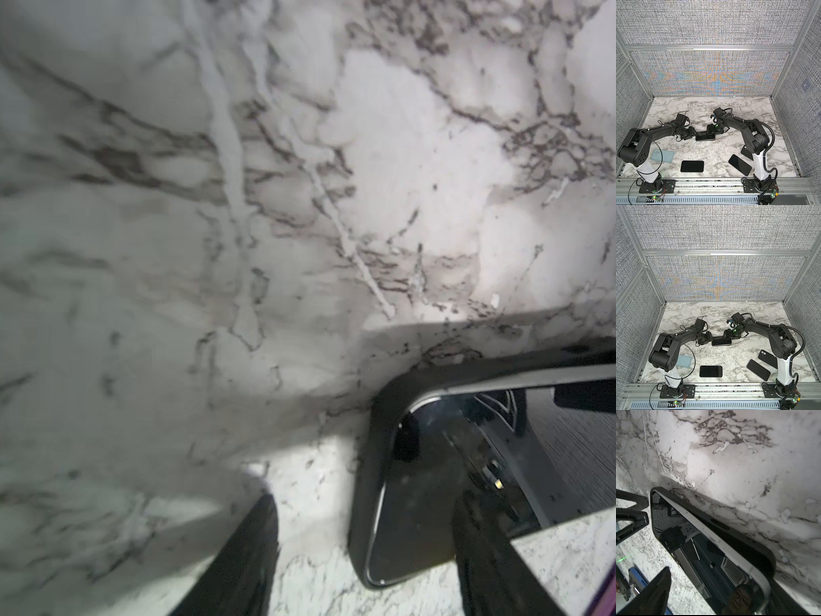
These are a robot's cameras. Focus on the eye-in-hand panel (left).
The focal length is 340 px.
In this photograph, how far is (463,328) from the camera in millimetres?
110

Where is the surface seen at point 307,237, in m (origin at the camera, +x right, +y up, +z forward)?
(0.000, 0.016, 0.084)

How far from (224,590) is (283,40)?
0.105 metres

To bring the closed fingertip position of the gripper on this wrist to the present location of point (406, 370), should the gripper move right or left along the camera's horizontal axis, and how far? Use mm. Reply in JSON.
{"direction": "right", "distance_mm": 17}

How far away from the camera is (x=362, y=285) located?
0.303ft

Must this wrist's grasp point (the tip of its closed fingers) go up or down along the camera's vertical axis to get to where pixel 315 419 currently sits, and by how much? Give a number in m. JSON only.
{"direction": "up", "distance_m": 0.024}

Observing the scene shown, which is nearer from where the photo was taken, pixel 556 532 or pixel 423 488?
pixel 423 488

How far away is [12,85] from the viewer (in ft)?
0.202

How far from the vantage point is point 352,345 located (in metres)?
0.096

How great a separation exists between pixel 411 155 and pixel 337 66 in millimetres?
26

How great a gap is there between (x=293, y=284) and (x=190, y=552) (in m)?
0.069

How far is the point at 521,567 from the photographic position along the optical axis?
0.059m

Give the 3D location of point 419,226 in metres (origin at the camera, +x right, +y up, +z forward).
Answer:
(0.032, 0.022, 0.095)

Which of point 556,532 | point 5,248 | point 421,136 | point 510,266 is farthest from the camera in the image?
point 556,532

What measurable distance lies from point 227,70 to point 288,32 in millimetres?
15

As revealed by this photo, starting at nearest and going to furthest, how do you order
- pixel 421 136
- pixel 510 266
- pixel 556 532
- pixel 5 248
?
pixel 5 248 → pixel 421 136 → pixel 510 266 → pixel 556 532

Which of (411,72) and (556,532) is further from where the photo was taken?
(556,532)

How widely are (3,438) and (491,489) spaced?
13.2cm

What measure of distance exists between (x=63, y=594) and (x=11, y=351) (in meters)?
0.053

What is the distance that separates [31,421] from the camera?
2.88 inches

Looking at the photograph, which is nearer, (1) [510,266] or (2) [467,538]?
(2) [467,538]

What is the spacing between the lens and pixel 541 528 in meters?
0.129

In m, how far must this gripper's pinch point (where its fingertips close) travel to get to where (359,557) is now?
0.026

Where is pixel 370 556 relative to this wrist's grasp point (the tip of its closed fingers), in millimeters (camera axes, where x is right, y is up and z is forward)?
(6, -19, 12)

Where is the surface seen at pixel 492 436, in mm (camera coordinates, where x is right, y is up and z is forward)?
(61, -40, 104)

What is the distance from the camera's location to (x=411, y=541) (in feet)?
0.353

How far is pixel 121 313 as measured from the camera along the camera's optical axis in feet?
0.243
